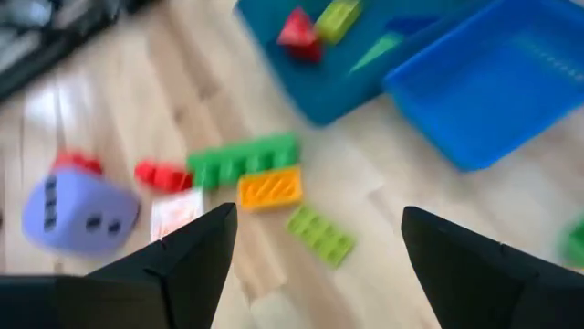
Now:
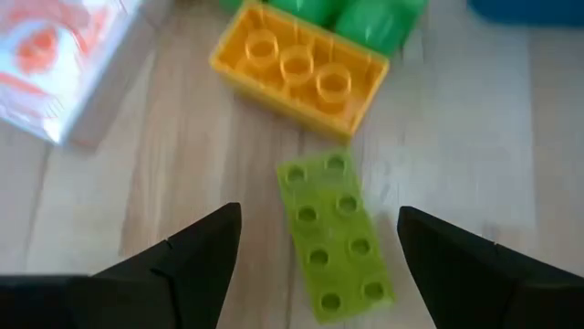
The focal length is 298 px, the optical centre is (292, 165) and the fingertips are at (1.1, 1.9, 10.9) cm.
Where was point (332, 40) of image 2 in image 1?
[275, 172]
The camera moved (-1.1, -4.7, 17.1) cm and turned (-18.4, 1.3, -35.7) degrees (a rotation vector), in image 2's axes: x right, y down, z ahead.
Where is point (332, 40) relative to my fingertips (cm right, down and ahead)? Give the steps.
Match in image 1: (275, 172)
Lens distortion: small
Corrected for the turn = (275, 172) rotated by (18.4, -1.3, 35.7) degrees = (297, 66)
Disparity in x = 297 - 332 = -35 px
Pixels from centre = 297 - 292 = 5 px
Depth = (focal length * move right - pixels from centre * move ahead) / disparity = (298 * (-1.1) - 5 * 17.1) / (-35) = (-327.8 - 85.5) / (-35) = -413.3 / (-35) = 11.8 cm
Right of the camera = (x - centre x) * depth / focal length = (332 - 292) * 11.8 / 298 = 1.6 cm
Down from the camera = (y - centre y) * depth / focal length = (40 - 165) * 11.8 / 298 = -4.9 cm
Offset = (right, down, depth) - fingertips = (1.6, -4.9, 11.8) - (1.1, 1.9, 10.9) = (0.5, -6.8, 0.9) cm
Would the fingertips close on that exact spot? no
